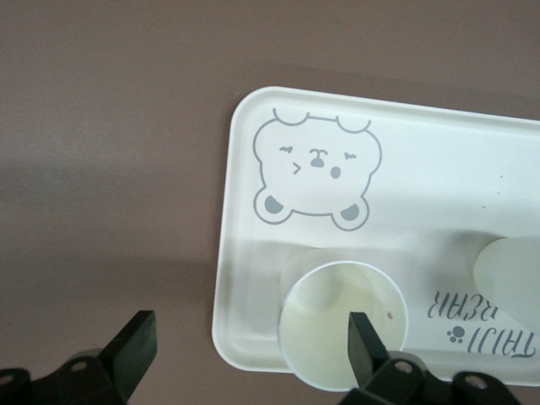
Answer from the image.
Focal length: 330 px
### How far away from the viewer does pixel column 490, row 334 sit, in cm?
28.3 cm

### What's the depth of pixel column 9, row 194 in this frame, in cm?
24.7 cm

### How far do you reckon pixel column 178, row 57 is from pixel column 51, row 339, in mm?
242 mm

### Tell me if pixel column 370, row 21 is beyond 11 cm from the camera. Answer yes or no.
yes

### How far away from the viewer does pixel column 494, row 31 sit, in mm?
265 mm

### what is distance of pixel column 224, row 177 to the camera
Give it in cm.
25.8 cm

